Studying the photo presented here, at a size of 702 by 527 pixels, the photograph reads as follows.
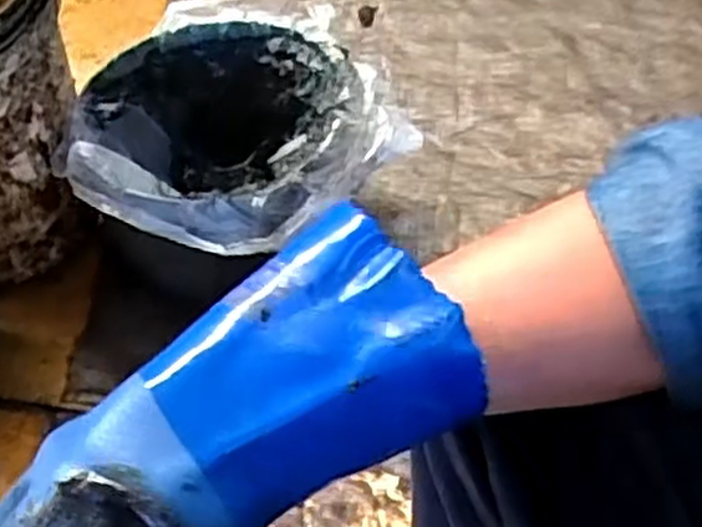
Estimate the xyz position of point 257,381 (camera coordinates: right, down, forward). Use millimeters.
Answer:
(-36, 44, 336)

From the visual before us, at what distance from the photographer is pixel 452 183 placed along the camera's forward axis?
1.030 meters

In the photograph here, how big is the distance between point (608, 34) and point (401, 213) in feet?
1.093

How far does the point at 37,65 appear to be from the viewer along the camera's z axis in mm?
817

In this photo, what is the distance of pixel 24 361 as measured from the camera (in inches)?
36.15

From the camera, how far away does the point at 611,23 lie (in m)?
1.117

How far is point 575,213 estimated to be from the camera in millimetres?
387

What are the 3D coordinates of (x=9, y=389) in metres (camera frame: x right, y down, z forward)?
(-0.357, 0.132, 0.902)

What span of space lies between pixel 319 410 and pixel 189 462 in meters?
0.051

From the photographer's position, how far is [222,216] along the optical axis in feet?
2.700

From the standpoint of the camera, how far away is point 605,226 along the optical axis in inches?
14.79

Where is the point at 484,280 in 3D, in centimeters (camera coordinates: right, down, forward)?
(5.1, 0.7, 37.3)

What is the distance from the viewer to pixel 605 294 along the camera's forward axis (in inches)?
14.46

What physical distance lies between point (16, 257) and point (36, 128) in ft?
0.528

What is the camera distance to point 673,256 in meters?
0.364

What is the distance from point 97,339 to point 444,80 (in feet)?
1.679

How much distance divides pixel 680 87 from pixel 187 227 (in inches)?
22.94
